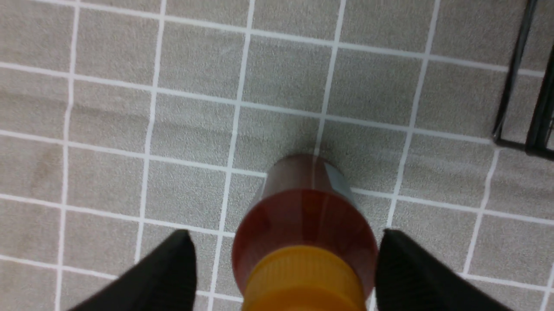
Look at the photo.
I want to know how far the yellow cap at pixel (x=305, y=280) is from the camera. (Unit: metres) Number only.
0.086

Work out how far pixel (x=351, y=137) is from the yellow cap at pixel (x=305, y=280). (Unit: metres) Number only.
0.150

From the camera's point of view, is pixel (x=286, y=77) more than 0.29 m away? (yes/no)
No.

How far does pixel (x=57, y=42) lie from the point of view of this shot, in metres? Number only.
0.233

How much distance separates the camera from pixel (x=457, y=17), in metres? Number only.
0.214

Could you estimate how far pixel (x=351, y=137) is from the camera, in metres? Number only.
0.226

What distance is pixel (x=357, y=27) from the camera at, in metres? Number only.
0.218

